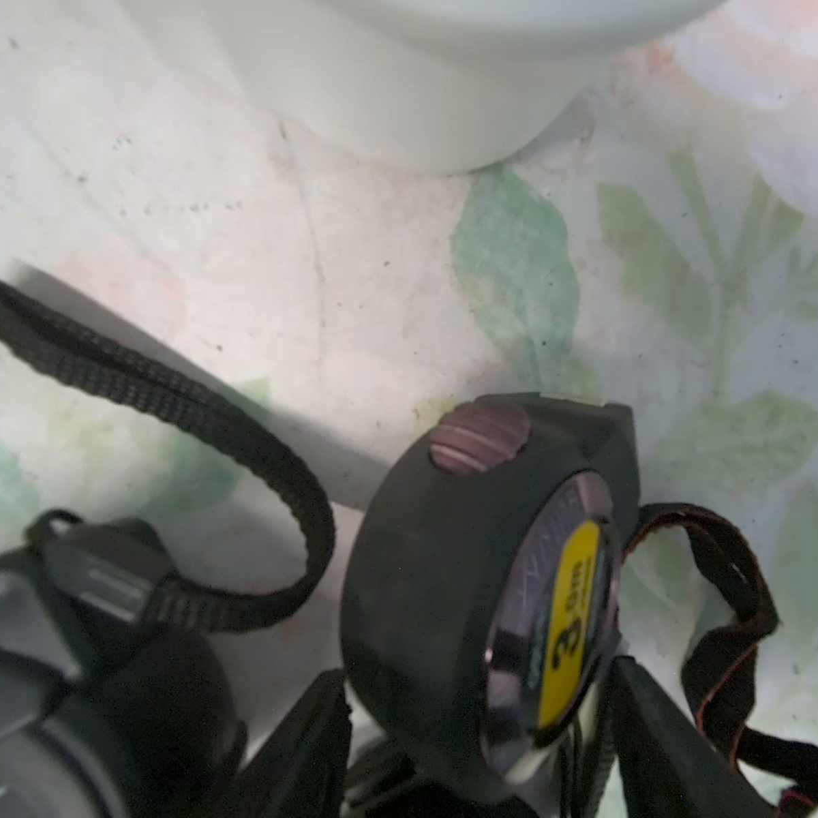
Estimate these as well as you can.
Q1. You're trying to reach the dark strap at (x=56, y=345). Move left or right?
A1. left

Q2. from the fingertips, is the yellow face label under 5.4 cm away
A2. Yep

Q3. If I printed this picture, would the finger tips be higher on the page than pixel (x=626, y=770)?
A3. Yep

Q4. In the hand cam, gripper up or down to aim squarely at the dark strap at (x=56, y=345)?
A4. up

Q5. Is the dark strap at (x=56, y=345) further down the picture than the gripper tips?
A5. Nope

